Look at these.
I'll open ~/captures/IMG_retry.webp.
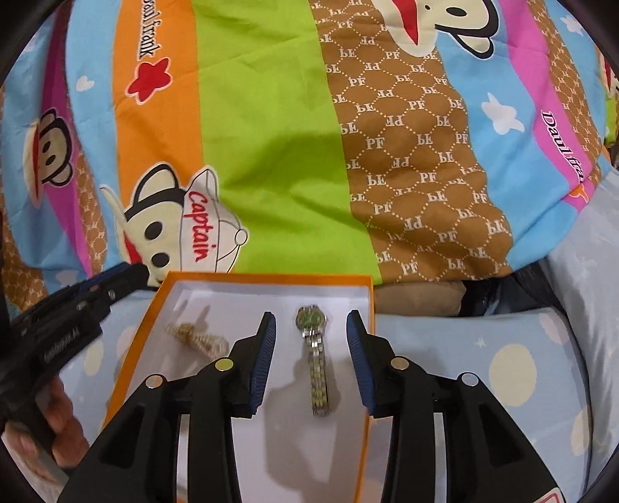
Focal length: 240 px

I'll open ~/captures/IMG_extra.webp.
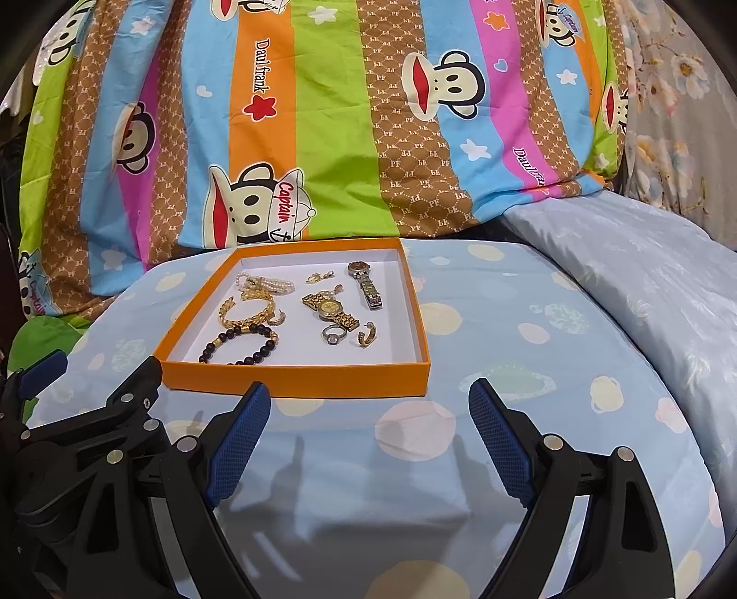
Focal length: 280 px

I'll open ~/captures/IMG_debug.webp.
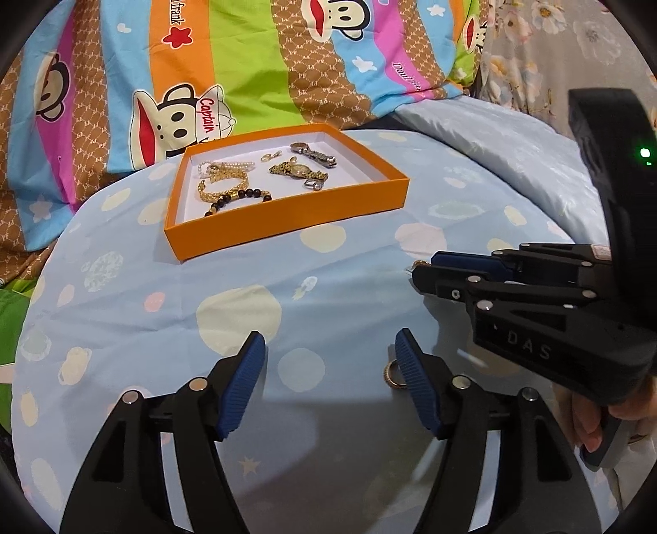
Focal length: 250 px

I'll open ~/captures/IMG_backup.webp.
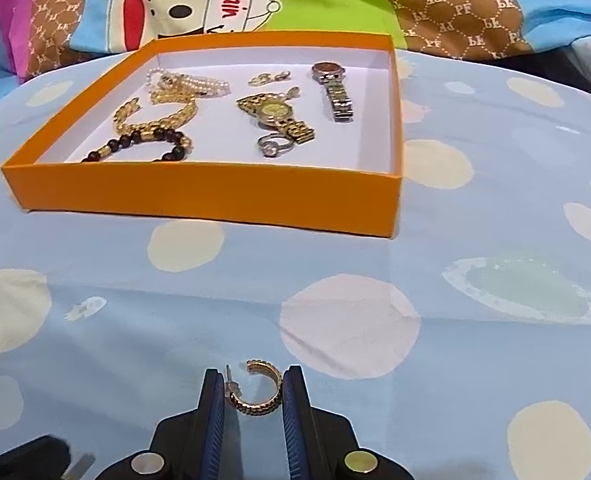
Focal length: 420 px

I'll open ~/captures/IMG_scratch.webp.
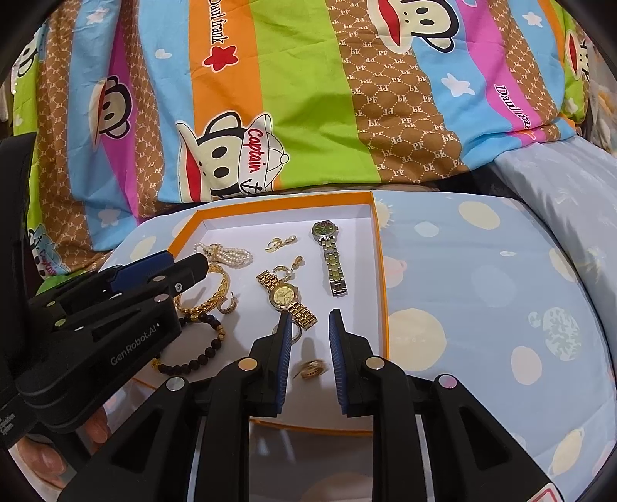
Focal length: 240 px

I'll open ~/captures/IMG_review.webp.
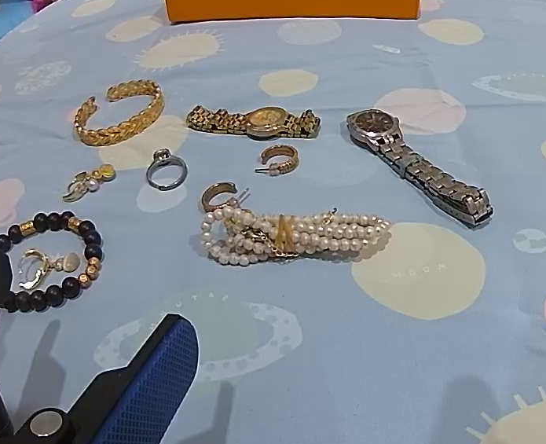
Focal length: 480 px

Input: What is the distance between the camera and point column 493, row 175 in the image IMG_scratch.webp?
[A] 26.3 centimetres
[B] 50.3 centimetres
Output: A
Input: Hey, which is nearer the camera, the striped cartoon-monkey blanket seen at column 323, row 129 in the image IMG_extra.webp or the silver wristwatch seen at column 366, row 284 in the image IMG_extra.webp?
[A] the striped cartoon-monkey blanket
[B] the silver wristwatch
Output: B
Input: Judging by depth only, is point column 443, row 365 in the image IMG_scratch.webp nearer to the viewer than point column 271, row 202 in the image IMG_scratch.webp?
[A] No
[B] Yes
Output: B
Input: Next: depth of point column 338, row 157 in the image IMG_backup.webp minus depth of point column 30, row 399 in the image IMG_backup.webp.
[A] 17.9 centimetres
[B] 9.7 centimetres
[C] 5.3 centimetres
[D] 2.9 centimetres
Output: B
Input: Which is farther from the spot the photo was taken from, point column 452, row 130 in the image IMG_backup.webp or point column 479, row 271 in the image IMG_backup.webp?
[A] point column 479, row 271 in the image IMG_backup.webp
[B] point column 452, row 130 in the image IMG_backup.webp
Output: B
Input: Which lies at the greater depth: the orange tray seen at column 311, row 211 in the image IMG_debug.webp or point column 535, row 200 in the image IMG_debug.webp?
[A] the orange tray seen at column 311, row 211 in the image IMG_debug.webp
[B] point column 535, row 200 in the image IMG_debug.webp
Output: B
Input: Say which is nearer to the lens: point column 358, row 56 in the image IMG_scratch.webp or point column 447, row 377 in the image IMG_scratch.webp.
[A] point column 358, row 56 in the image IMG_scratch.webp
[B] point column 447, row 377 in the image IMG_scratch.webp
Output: B
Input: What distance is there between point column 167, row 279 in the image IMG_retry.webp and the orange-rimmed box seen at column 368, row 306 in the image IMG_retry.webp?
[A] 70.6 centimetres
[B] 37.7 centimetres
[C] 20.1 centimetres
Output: C
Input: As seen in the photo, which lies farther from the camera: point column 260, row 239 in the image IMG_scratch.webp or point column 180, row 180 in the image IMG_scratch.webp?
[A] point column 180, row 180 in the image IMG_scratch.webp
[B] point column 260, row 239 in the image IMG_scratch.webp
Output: A
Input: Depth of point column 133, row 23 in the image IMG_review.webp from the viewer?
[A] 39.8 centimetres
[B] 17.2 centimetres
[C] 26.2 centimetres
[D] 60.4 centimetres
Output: A
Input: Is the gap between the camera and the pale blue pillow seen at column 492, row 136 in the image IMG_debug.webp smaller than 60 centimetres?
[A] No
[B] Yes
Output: B
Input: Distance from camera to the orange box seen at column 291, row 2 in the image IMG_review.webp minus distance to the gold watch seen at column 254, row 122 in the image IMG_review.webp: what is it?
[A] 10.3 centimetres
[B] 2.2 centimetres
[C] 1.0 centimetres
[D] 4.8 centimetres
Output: A
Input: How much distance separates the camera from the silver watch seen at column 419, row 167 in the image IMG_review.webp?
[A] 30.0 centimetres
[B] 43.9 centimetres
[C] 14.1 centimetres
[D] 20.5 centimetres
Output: D
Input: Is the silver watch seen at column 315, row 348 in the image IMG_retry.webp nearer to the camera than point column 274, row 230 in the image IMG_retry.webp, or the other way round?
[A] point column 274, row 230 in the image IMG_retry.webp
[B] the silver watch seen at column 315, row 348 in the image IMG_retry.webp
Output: B
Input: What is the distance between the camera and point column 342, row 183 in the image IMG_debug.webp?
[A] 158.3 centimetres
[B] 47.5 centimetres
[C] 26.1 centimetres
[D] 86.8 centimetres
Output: C
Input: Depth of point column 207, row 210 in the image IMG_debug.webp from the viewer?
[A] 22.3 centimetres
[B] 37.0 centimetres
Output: A
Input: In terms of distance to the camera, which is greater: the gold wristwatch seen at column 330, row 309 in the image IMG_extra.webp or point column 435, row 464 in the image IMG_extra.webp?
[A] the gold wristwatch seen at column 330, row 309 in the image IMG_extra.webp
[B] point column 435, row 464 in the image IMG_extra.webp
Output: A
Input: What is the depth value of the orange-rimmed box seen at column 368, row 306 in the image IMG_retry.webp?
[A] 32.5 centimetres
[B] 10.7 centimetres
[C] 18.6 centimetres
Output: C
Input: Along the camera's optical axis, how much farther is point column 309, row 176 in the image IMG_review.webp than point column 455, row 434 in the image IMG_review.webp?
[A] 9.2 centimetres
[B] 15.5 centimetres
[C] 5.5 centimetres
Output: A
